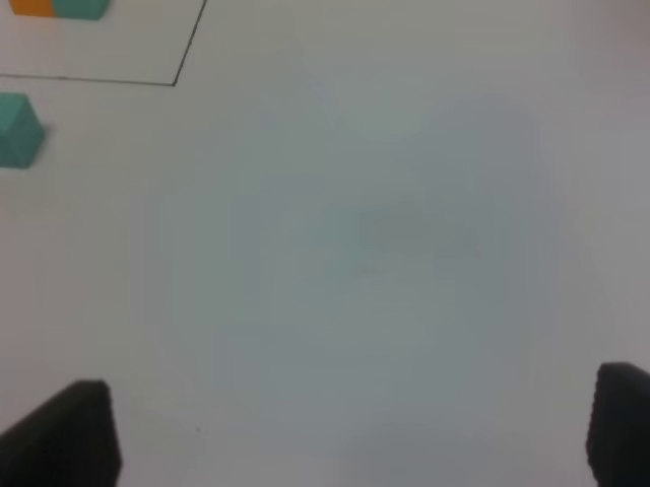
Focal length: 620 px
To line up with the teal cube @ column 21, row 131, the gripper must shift left.
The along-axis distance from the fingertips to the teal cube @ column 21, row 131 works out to 0.367 metres.
